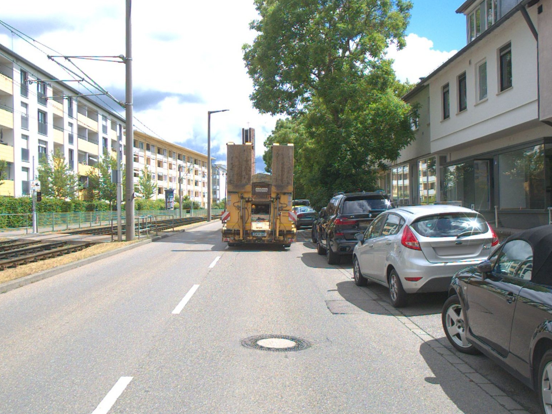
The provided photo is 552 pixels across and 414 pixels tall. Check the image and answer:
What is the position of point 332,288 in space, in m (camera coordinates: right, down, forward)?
(1.05, 1.45, 10.86)

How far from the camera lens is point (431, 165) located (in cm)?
3170

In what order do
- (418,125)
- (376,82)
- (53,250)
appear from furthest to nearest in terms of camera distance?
(418,125) → (376,82) → (53,250)

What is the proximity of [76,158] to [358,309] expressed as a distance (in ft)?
198

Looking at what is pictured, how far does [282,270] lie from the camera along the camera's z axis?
1389 cm

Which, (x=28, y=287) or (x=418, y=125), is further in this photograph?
(x=418, y=125)

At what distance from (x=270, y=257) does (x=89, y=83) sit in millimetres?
10745

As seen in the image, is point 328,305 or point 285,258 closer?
point 328,305

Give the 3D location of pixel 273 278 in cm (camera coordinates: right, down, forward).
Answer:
(-5, 144, 1231)

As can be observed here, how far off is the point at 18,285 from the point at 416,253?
7.03 meters

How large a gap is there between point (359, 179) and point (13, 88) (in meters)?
34.3

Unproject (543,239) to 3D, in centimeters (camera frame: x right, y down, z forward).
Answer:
(213, 25, 466)

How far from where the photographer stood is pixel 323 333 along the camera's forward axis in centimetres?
723

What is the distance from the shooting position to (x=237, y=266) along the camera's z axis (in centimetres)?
1465

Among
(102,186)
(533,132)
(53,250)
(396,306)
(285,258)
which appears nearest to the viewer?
(396,306)

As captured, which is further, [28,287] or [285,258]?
[285,258]

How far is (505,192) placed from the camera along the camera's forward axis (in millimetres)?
19613

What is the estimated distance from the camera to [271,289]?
10.7m

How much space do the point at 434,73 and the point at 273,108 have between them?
9.75m

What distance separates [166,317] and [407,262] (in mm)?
3542

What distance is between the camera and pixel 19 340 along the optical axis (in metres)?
6.54

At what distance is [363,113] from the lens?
3377 cm

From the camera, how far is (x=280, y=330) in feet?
23.7
